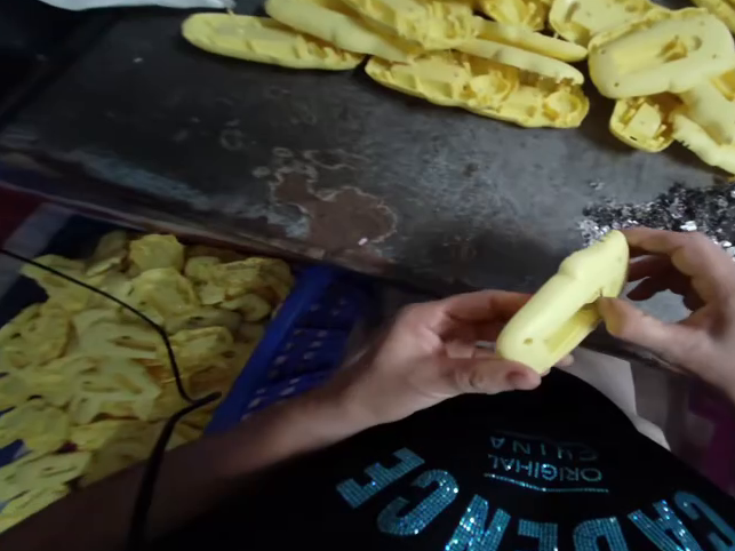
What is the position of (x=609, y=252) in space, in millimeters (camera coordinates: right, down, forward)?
(120, -16, 164)

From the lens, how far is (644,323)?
0.151 meters

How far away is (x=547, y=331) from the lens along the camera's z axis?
0.511 feet

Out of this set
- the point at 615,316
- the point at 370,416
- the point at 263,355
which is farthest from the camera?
the point at 263,355

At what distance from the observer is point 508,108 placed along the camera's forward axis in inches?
12.11

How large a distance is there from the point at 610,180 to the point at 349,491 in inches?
13.25

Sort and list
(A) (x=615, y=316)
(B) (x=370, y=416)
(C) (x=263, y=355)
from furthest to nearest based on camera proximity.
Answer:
(C) (x=263, y=355) > (B) (x=370, y=416) > (A) (x=615, y=316)

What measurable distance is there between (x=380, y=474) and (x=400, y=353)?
7.2 centimetres

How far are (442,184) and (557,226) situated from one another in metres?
0.105

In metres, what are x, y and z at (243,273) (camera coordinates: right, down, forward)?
(-0.208, -0.004, 0.832)

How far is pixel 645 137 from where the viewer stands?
263mm

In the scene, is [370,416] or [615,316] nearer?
[615,316]

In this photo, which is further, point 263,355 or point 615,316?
point 263,355

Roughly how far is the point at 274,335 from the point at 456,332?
409 mm

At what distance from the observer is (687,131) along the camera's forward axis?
0.808 ft

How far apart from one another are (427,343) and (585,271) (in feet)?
0.312

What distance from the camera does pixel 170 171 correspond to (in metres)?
0.339

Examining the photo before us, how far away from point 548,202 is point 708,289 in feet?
0.575

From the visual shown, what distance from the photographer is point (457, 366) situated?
0.562 ft

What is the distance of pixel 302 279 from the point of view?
1.857 ft

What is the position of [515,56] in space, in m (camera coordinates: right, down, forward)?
(0.108, -0.224, 0.269)

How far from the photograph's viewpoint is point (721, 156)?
24.1cm
